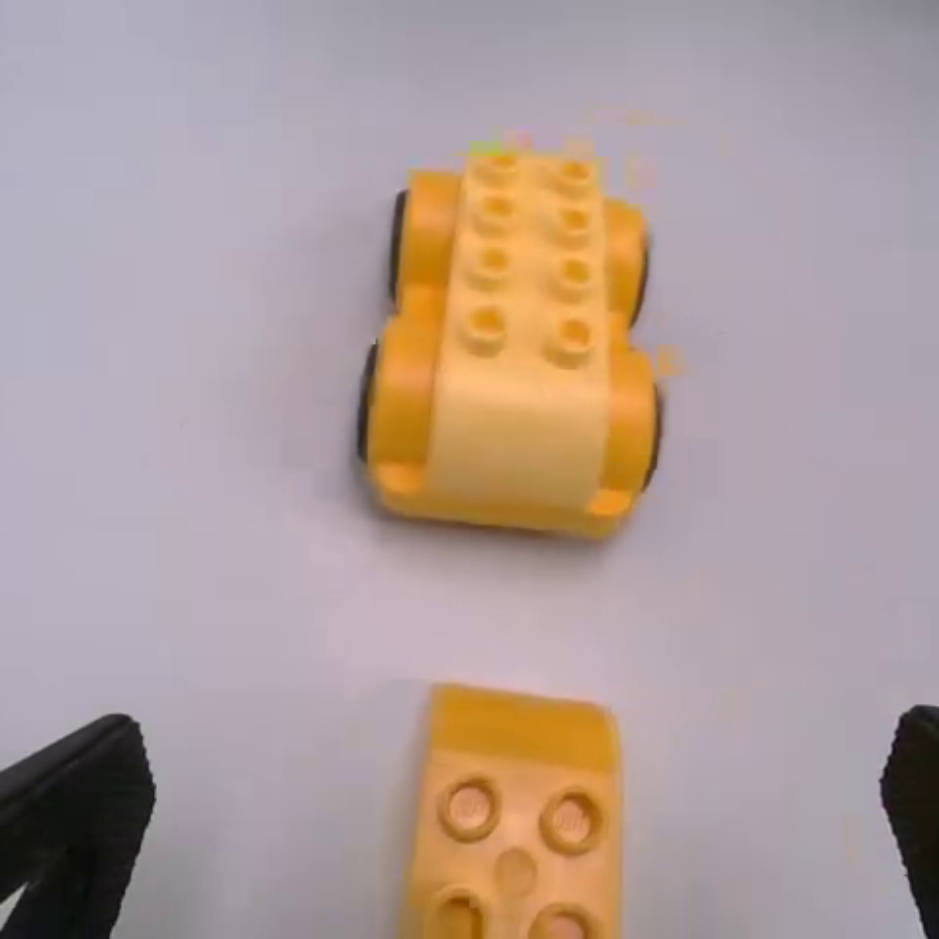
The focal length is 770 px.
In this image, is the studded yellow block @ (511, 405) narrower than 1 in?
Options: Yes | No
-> No
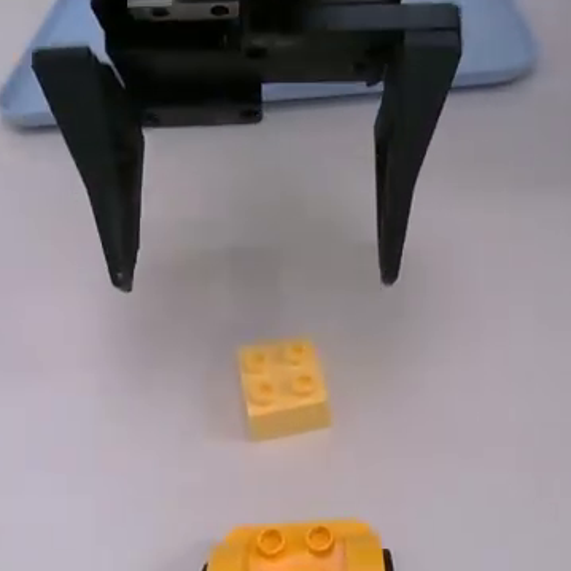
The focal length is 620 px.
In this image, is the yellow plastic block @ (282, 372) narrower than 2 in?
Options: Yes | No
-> Yes
